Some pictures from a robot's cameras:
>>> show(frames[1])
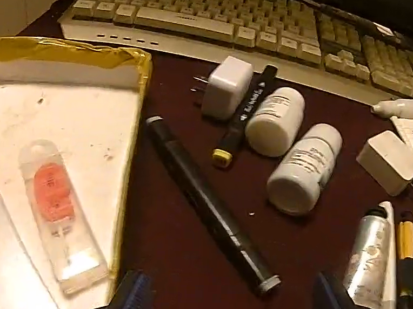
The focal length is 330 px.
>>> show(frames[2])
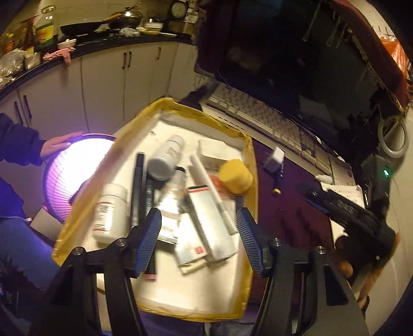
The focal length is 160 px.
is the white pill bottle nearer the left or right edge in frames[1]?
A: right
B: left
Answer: A
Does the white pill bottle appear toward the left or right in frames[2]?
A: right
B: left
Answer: B
